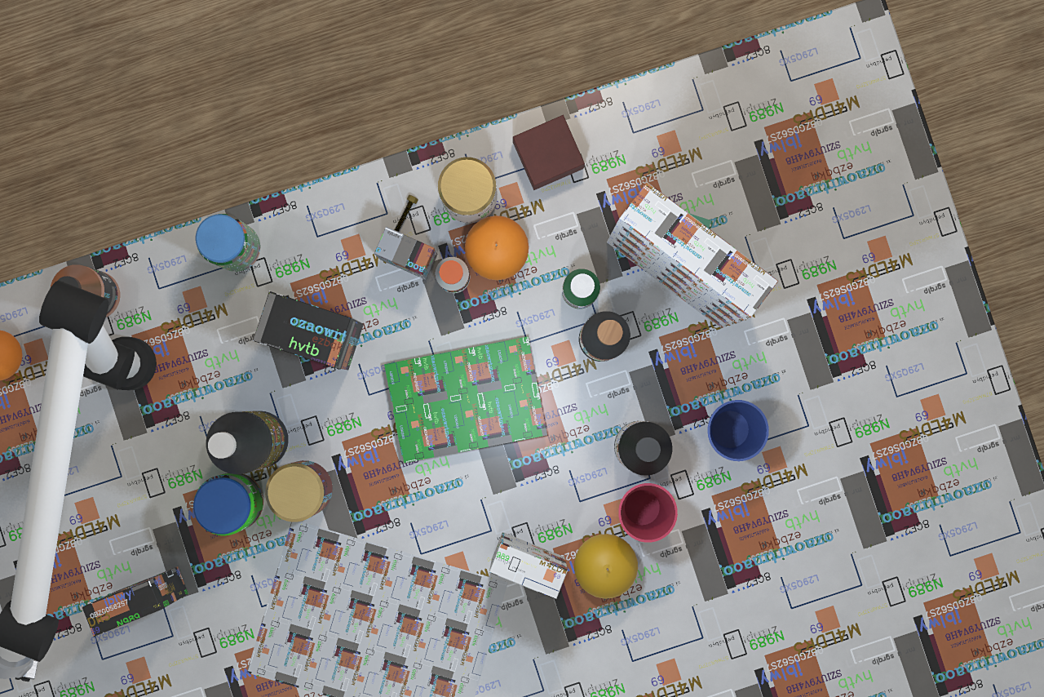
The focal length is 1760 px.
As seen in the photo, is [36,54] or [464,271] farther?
[36,54]

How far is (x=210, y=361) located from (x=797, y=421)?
2.559 feet

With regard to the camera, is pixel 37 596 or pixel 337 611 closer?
pixel 37 596

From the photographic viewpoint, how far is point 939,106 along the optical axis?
2.983 meters

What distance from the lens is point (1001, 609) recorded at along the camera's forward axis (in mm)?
2322

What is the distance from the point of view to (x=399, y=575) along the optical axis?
2323 mm

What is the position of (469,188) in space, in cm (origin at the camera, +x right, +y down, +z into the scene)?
(-6.7, -20.3, 222.8)

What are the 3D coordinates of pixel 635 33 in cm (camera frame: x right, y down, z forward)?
(19.3, -53.3, 298.7)

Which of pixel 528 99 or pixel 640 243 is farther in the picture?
pixel 528 99

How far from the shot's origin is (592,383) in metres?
2.331

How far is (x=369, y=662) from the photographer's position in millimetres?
2320

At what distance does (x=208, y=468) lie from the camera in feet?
7.636

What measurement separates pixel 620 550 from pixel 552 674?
201 millimetres

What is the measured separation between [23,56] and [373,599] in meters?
1.242

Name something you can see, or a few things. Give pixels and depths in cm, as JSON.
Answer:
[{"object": "cup", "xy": [738, 430], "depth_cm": 232.5}]

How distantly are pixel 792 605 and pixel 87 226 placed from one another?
1384 mm

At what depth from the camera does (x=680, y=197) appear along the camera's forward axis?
92.06 inches

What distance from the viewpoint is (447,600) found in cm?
232.2
